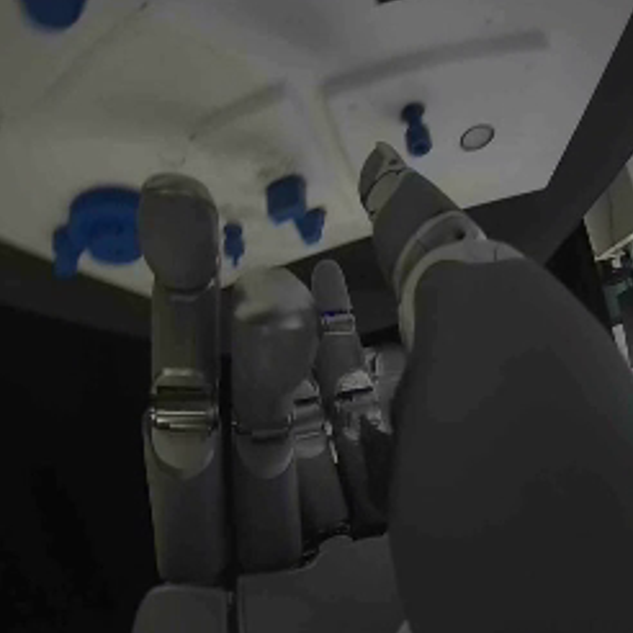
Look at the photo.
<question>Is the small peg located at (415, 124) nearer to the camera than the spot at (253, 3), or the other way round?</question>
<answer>spot at (253, 3)</answer>
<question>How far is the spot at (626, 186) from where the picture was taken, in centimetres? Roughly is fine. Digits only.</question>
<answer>99</answer>
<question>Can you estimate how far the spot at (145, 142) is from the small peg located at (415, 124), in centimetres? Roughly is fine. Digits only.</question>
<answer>13</answer>
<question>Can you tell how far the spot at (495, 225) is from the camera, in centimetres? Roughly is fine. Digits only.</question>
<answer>33</answer>
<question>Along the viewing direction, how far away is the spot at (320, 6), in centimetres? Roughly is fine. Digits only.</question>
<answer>11</answer>
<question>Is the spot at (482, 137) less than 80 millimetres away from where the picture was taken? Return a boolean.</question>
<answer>False</answer>
